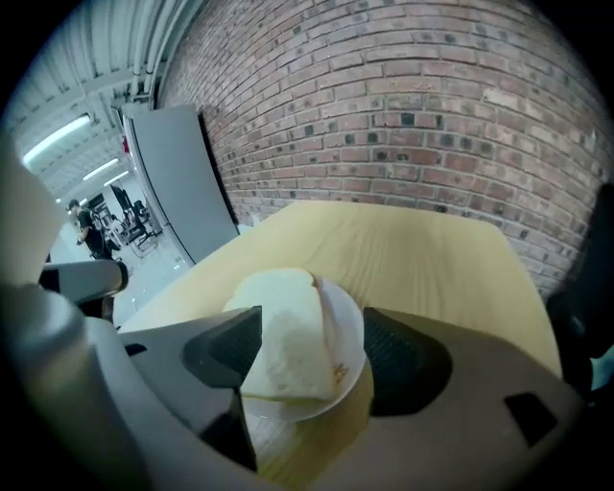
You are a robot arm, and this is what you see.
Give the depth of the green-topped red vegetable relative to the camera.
This photo doesn't show any green-topped red vegetable.

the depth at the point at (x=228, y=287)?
21 cm

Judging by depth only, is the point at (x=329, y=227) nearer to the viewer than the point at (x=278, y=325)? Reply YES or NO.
NO

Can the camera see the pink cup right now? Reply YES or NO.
NO

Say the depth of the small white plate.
12 cm

